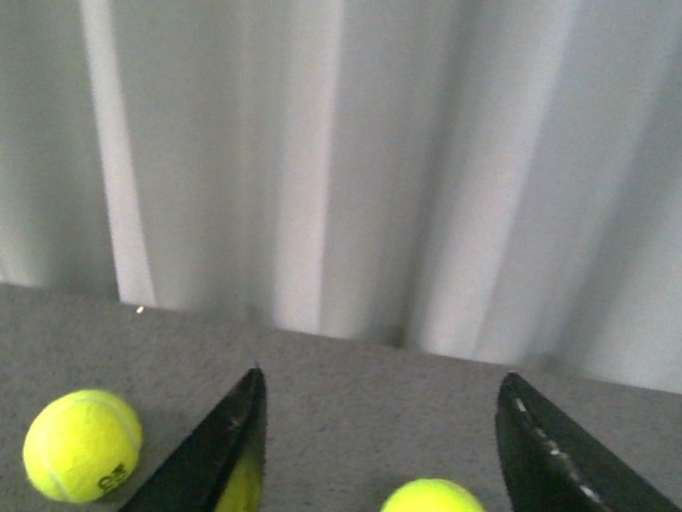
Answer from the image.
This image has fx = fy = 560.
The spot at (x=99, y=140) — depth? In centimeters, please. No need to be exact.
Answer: About 45 cm from the camera.
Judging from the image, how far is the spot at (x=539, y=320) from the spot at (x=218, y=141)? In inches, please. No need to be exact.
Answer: Roughly 13 in in a straight line.
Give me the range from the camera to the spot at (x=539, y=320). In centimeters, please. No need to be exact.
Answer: Around 50 cm.
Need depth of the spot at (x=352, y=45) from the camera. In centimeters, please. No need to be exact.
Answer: It's roughly 37 cm from the lens.
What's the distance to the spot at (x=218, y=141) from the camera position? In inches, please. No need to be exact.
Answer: Estimated at 18 in.
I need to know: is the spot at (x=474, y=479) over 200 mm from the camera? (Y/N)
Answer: Y.
